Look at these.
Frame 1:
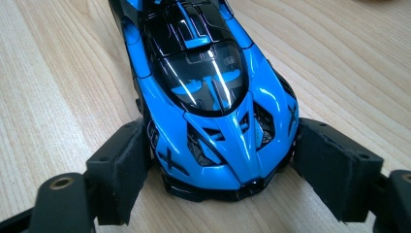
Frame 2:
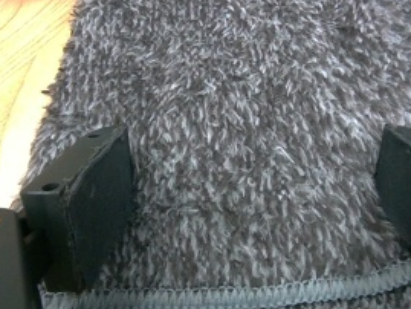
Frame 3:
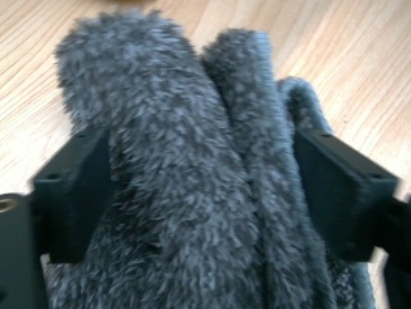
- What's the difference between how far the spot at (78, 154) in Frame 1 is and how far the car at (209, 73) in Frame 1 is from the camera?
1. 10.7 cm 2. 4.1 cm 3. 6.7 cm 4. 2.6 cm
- 4
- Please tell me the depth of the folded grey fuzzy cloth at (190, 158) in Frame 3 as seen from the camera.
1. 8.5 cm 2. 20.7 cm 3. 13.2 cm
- 1
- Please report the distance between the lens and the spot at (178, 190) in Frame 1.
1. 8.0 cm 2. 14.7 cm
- 1
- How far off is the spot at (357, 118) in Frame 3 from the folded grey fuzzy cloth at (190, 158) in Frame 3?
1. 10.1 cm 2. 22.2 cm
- 1
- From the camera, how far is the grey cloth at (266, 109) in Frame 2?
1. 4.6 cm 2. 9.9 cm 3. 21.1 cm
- 2
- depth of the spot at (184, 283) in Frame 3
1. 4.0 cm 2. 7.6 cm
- 2
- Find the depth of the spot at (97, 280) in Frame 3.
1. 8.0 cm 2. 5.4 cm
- 1
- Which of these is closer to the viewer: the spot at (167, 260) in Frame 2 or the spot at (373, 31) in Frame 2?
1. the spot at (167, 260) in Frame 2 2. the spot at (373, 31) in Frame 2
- 1
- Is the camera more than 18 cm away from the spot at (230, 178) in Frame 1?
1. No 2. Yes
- 1
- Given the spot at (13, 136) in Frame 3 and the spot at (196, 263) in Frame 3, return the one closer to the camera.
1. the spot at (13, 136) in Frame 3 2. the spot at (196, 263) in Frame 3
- 2
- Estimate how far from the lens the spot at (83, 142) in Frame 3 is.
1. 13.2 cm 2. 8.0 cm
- 2
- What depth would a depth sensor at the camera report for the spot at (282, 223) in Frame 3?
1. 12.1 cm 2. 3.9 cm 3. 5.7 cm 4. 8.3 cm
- 4
